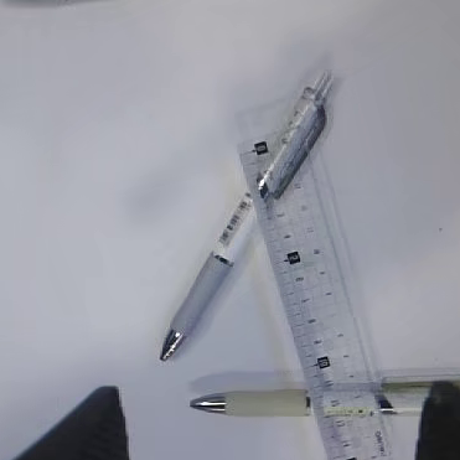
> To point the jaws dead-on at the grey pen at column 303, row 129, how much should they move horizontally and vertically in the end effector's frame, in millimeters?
The gripper should go 18 millimeters to the right and 20 millimeters up.
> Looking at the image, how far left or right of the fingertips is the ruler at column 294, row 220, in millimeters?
Roughly 14 millimeters to the right.
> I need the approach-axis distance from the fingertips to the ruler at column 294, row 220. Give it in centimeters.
About 15.6 centimeters along the axis.
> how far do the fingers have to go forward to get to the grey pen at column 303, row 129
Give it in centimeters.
Around 16.9 centimeters to go.
